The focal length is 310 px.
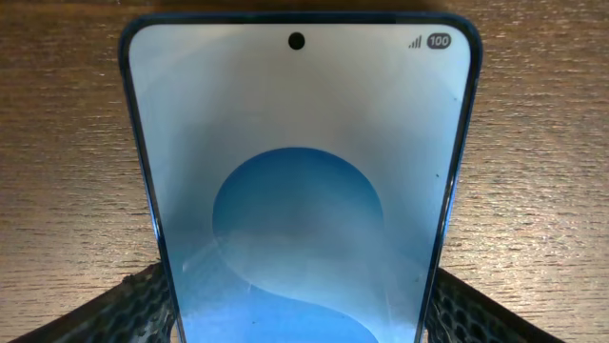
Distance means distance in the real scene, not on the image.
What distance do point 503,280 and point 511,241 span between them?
0.050ft

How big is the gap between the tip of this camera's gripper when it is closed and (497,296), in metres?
0.066

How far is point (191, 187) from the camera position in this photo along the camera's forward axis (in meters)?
0.075

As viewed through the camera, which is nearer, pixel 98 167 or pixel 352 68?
pixel 352 68

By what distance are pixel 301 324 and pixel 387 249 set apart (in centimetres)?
3.6

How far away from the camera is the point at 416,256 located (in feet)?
0.269

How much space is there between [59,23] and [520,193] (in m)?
0.128

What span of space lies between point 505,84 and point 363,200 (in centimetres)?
4.6

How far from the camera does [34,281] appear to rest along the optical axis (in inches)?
4.06

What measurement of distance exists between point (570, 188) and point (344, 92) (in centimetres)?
7.3

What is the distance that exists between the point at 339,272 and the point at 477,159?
4.9cm

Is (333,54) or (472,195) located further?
(472,195)

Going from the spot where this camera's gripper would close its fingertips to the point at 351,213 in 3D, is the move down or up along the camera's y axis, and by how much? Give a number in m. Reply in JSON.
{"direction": "up", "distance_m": 0.023}

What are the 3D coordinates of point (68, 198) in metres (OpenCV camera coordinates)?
(-0.070, 0.008, 0.091)

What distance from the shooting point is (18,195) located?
9.1cm

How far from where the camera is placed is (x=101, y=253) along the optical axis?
98mm

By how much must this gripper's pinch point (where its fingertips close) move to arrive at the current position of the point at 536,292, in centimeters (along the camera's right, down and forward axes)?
(7.7, 0.6, 0.6)

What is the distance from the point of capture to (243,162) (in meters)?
0.073

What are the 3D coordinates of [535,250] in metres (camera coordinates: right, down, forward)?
(0.071, 0.024, 0.095)

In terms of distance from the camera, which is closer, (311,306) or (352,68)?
(352,68)

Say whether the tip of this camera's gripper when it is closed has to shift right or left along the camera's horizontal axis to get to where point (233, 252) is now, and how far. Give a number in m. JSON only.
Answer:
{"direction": "left", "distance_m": 0.018}

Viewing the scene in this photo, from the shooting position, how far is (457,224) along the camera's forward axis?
92 mm

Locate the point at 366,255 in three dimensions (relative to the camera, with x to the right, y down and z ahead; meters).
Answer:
(0.016, 0.022, 0.082)

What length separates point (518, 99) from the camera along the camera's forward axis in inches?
3.06

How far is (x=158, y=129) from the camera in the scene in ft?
0.231
